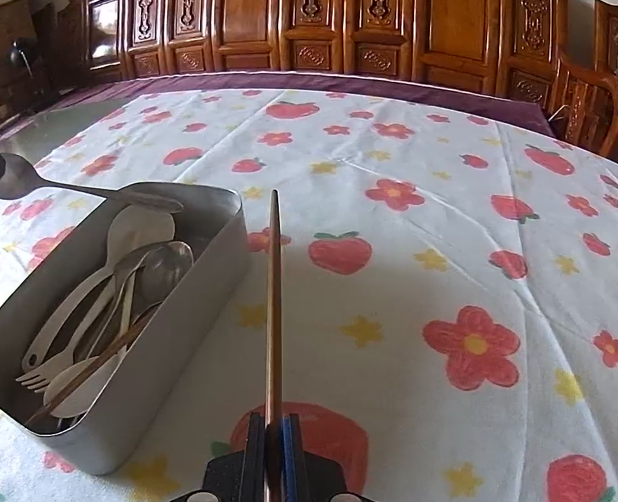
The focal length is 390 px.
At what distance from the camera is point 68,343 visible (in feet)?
0.77

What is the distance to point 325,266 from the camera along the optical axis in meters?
0.29

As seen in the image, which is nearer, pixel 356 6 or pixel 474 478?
pixel 474 478

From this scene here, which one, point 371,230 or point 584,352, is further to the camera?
point 371,230

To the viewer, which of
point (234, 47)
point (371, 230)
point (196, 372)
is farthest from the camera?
point (234, 47)

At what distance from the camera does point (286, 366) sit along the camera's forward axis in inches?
8.92

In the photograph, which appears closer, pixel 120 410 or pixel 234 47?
pixel 120 410

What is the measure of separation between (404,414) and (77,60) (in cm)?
202.9

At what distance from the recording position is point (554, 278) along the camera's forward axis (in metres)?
0.29

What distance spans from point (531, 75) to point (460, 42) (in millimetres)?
237

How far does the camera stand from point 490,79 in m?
1.05

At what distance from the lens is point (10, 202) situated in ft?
1.44

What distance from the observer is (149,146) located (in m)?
0.51

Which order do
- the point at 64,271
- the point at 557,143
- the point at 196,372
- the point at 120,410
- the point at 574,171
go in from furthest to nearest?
the point at 557,143
the point at 574,171
the point at 64,271
the point at 196,372
the point at 120,410

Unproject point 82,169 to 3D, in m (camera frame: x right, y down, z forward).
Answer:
(-0.309, -0.128, 0.476)

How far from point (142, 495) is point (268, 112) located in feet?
1.73

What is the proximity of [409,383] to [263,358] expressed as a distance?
90 mm

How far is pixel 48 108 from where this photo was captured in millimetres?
1331

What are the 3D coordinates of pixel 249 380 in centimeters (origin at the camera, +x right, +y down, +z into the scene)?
(-3.4, 7.6, 21.9)

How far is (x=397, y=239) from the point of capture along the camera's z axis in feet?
1.05

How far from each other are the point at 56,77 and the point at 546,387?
2214 millimetres

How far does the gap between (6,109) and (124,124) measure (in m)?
1.31

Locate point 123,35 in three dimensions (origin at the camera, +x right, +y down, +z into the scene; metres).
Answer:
(-0.755, -0.988, 1.387)
